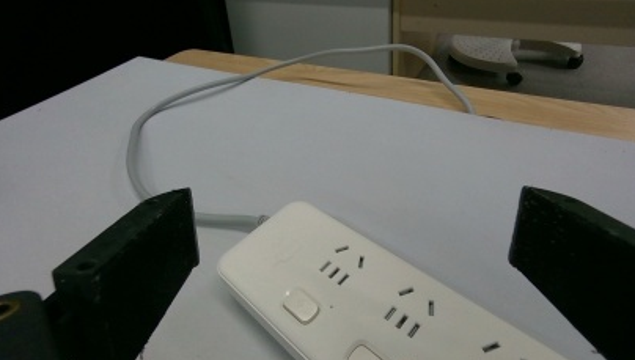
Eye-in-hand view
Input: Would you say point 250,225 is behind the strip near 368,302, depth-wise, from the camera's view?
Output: yes
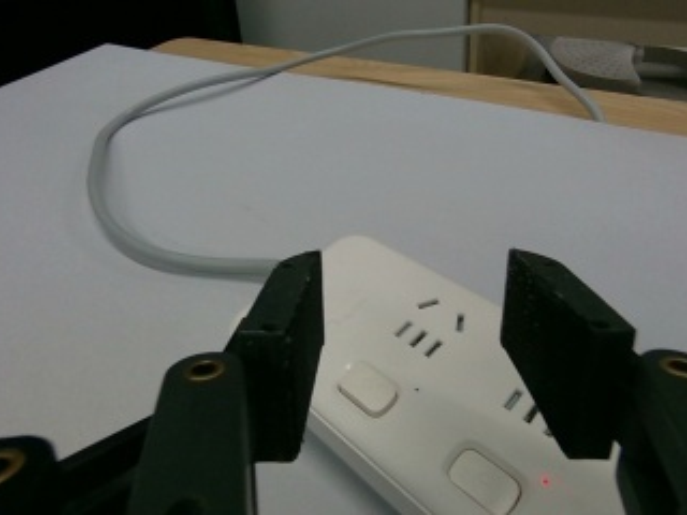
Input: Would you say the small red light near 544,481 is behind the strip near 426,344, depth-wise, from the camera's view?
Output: no
